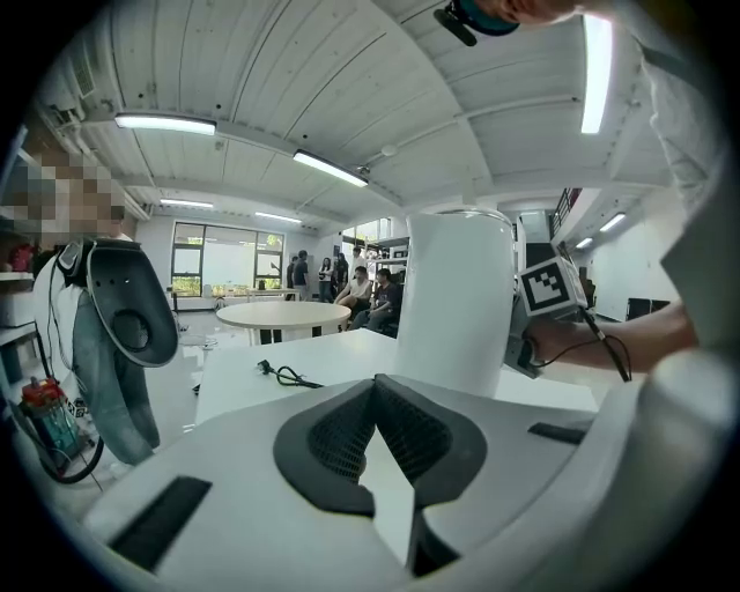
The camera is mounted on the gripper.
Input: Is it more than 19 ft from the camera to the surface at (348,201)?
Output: No
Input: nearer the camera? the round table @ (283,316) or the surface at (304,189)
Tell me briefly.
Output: The round table @ (283,316).
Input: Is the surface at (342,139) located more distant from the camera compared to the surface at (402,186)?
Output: No
